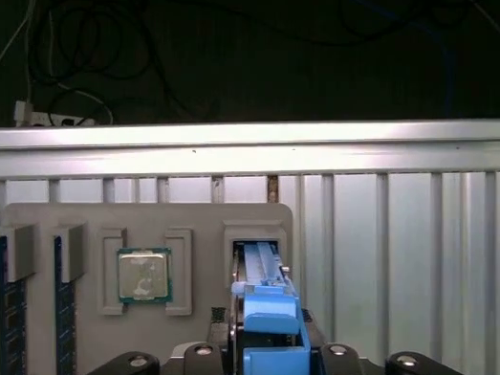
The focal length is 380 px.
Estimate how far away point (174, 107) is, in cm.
109.2
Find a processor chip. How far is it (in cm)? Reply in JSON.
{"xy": [142, 268], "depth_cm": 25.6}
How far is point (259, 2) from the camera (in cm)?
108.1
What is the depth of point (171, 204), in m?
0.268
